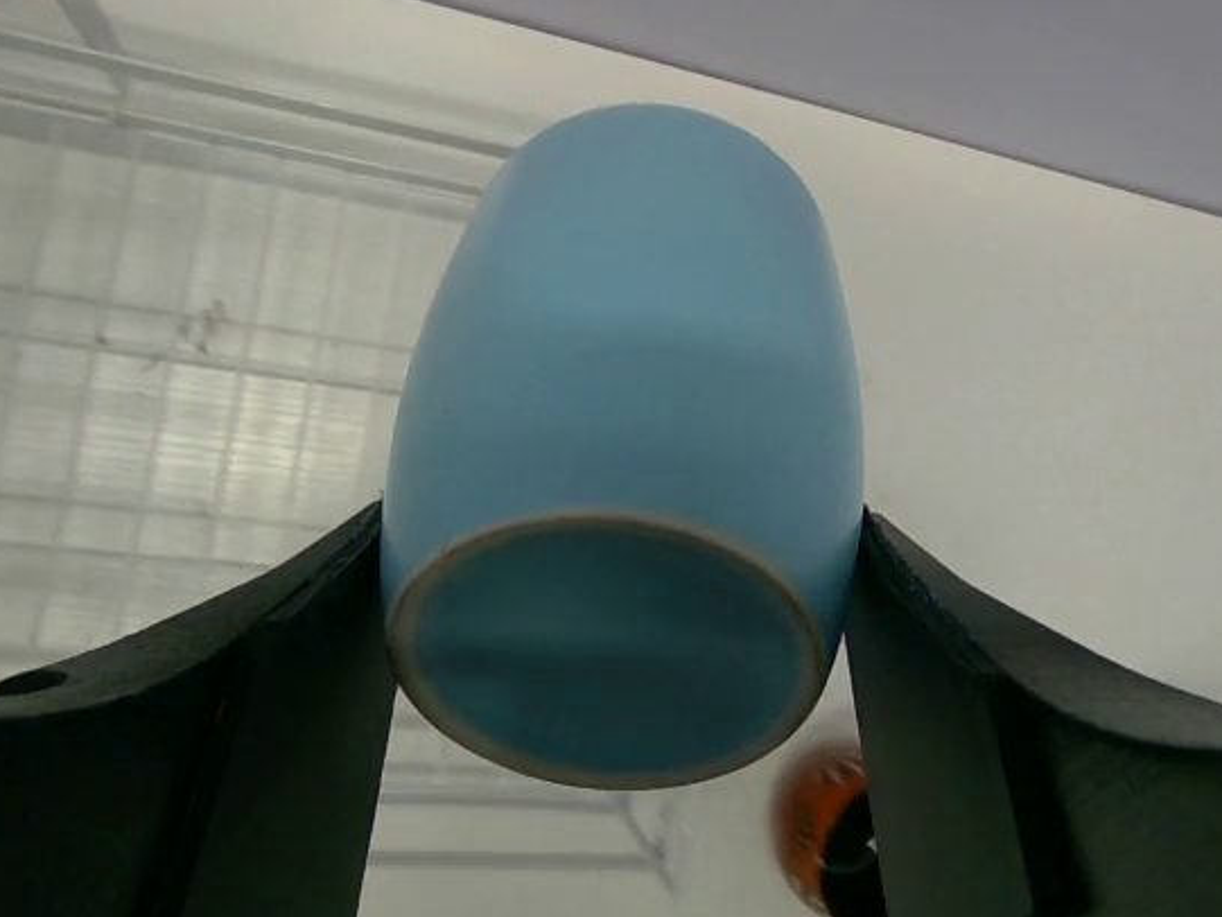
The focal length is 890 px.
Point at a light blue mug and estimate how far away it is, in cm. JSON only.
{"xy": [624, 504], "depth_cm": 10.7}
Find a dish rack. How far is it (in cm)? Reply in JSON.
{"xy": [199, 258], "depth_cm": 39.1}
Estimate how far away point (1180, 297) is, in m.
0.558
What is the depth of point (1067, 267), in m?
0.531
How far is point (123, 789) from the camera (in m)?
0.067
